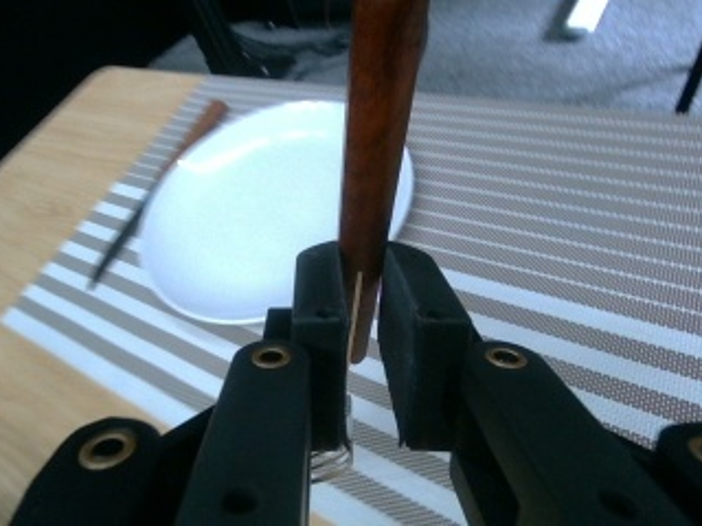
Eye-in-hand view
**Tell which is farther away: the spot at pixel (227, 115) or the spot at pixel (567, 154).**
The spot at pixel (227, 115).

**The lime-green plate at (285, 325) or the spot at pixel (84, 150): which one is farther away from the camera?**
Not in frame.

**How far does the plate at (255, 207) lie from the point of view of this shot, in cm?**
34.8 cm.

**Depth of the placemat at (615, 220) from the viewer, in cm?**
27.9 cm.

